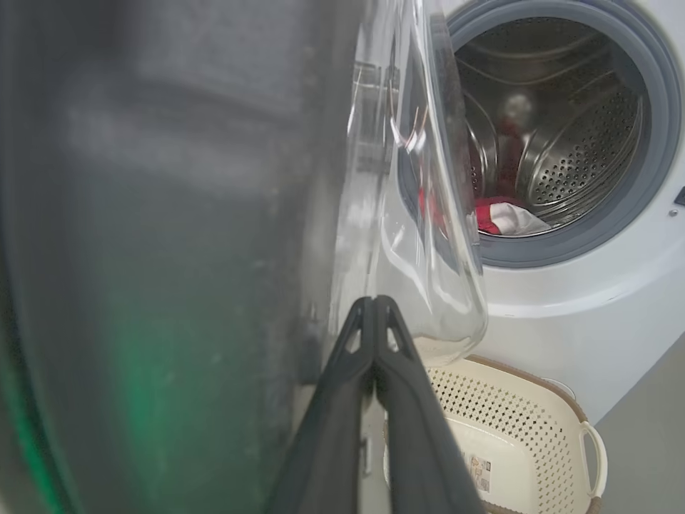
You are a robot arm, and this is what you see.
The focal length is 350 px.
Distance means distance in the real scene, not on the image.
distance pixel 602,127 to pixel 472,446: 62.7cm
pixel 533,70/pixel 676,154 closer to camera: pixel 676,154
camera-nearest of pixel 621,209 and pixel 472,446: pixel 621,209
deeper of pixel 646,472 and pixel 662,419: pixel 662,419
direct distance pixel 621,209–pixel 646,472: 49.6cm
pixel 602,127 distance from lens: 59.4cm
